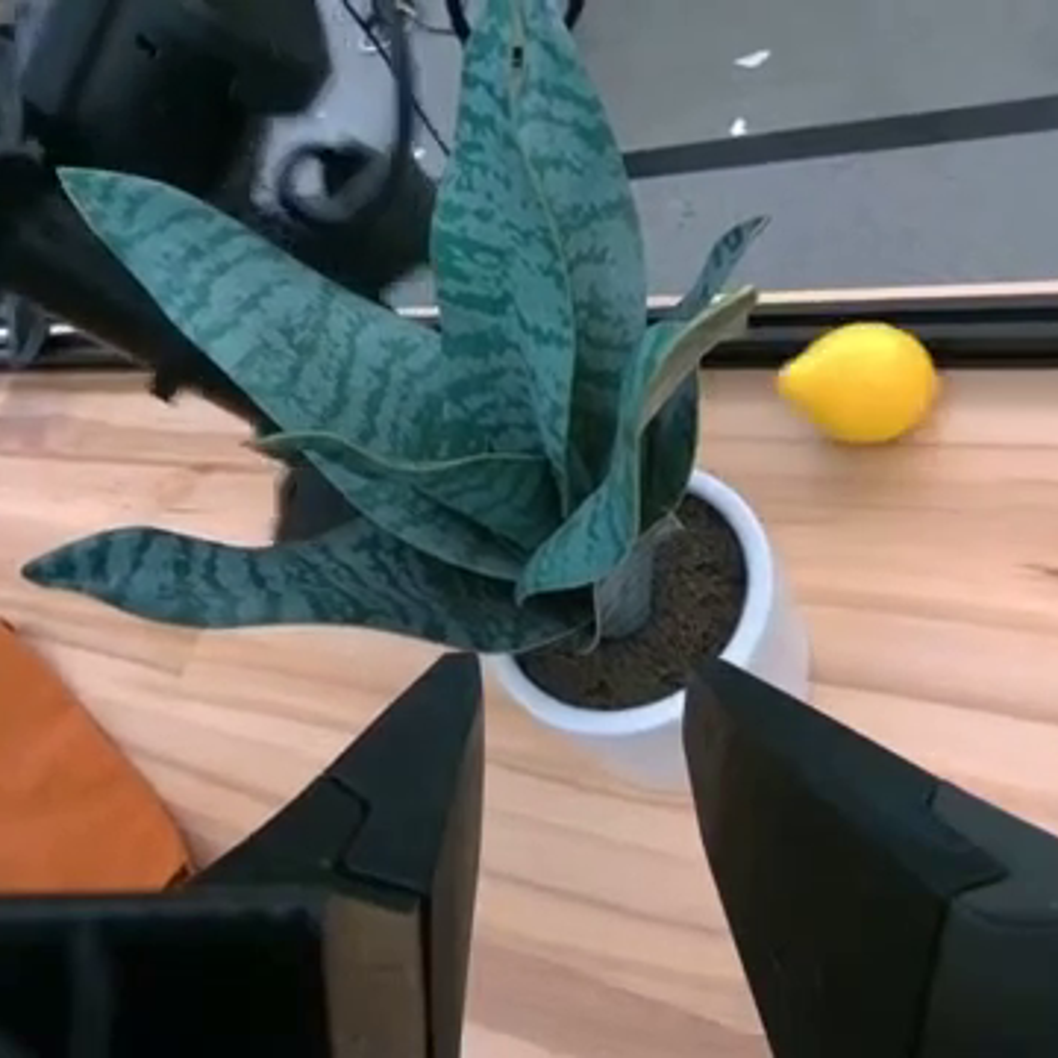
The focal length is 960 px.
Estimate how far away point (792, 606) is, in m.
0.318
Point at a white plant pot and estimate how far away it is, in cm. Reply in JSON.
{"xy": [624, 736], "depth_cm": 28.1}
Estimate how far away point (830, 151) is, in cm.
155.7
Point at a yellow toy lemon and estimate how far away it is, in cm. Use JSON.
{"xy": [859, 380], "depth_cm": 34.1}
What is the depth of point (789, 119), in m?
1.631
